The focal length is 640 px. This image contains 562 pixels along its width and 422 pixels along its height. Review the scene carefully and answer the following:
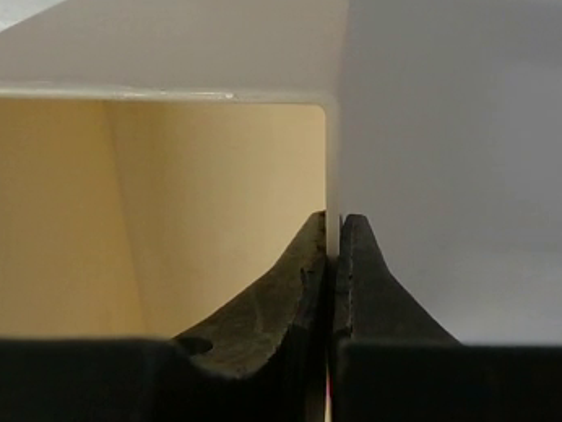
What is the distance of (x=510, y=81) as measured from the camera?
218mm

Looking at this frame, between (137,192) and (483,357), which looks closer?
(483,357)

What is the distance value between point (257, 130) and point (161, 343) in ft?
0.522

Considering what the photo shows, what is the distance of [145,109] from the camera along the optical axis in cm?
19.6

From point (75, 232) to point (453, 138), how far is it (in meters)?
0.133

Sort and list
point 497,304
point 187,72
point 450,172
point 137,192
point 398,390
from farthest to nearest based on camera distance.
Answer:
point 497,304 → point 450,172 → point 137,192 → point 187,72 → point 398,390

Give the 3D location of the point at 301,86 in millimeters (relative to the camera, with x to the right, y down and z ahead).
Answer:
(3, -20, 104)

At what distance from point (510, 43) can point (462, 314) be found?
12.1 centimetres

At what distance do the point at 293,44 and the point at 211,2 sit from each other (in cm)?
5.1

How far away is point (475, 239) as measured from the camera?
0.832 ft

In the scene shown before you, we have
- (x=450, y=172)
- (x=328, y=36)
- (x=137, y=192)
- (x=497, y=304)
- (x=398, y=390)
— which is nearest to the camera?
(x=398, y=390)

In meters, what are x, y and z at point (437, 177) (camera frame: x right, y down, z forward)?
(0.060, -0.013, 0.240)

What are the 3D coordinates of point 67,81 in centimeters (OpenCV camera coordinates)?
(-3.5, -2.2, 10.9)

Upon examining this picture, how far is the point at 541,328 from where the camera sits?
0.908ft

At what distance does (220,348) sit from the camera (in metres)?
0.077

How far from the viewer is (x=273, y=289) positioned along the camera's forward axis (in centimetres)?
9.9

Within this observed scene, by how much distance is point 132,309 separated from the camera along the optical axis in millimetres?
226

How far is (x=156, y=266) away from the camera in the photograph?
8.87 inches

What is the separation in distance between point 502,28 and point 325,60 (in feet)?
0.388

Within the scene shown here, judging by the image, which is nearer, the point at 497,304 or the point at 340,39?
the point at 340,39

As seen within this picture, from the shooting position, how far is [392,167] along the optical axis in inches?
9.39

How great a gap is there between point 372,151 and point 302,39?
10.8 cm

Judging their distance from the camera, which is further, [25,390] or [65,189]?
[65,189]
